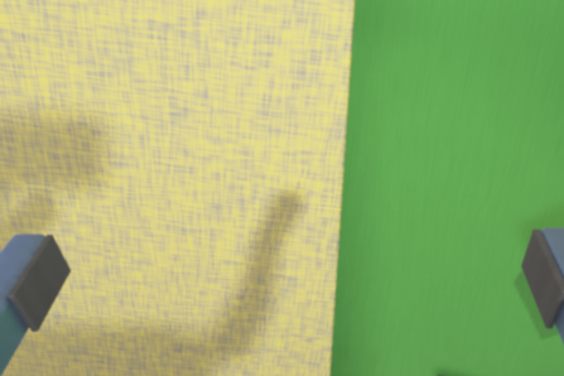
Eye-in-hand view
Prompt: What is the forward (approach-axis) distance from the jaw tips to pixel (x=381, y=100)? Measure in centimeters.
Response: Still 14.1 centimeters.

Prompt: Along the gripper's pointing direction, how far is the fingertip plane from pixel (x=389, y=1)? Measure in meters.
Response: Pixel (x=389, y=1) is 0.150 meters ahead.

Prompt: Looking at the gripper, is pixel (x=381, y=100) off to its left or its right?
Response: Going by the photo, right.

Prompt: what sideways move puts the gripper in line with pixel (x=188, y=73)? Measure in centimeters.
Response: Roughly 6.1 centimeters left for pixel (x=188, y=73).

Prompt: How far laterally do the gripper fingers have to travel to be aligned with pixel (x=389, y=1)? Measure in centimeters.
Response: For pixel (x=389, y=1): 3.4 centimeters right.

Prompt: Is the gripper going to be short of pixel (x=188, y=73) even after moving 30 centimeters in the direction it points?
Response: No.

